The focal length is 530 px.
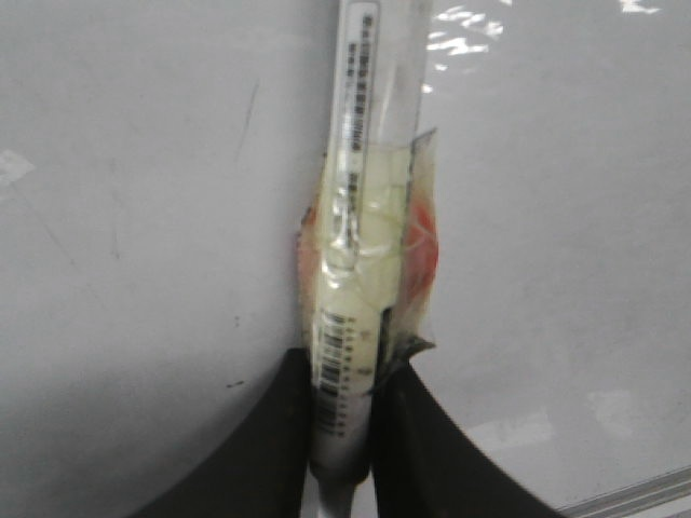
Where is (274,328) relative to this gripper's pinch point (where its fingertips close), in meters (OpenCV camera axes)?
(-0.016, -0.012, 0.005)

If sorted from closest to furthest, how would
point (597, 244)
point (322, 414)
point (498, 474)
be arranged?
1. point (498, 474)
2. point (322, 414)
3. point (597, 244)

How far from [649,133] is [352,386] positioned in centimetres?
8.9

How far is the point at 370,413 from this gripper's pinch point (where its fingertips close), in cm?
1.3

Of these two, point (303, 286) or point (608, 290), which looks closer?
point (303, 286)

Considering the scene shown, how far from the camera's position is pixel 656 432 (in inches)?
5.84

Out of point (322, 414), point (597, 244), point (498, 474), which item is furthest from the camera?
point (597, 244)

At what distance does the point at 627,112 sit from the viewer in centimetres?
12.2

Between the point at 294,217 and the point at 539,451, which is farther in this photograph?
the point at 539,451

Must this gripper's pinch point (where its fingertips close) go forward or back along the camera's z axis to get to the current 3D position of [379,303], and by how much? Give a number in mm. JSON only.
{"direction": "back", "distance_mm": 20}

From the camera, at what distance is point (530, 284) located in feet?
0.425

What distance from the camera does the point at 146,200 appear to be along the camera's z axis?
110 millimetres

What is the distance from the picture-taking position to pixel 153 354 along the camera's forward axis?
0.119 m

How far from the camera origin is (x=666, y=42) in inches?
4.67

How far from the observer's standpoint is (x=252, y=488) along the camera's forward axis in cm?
6.6

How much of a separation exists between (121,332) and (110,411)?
0.064 ft

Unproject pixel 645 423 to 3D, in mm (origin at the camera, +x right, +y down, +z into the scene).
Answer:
(82, 51, 147)

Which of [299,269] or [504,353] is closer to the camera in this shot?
[299,269]

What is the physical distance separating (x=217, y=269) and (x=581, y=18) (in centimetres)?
9.5

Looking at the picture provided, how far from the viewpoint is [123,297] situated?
0.114 m

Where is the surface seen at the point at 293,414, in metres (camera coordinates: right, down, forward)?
(-0.009, 0.029, 0.087)

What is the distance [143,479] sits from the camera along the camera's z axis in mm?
127

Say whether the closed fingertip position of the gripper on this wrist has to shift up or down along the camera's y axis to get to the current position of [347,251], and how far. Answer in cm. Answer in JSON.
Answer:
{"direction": "up", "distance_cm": 3.1}

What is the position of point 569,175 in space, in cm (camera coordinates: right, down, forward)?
(5.1, -1.4, 12.3)

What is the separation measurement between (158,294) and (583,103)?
0.102 m

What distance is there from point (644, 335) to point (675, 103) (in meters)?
0.058
